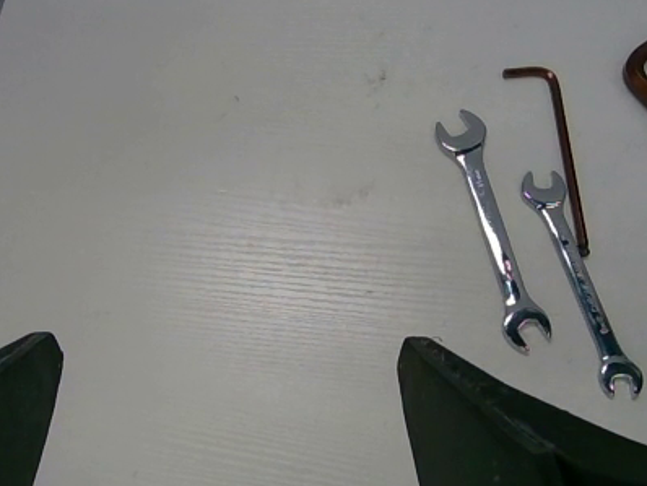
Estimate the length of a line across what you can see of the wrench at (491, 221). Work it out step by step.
Real size: about 11.9 cm
Opposite edges: (461, 135), (526, 322)
Apparent size = sqrt((526 - 461)^2 + (322 - 135)^2) = 198 px
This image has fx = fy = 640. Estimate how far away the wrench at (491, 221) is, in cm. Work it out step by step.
Depth = focal length * real size / apparent size = 640 * 11.9 / 198 = 38.5 cm
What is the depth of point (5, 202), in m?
0.424
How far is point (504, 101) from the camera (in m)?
0.389
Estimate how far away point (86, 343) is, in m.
0.383
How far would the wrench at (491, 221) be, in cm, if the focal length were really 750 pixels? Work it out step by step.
Depth = focal length * real size / apparent size = 750 * 11.9 / 198 = 45.1 cm
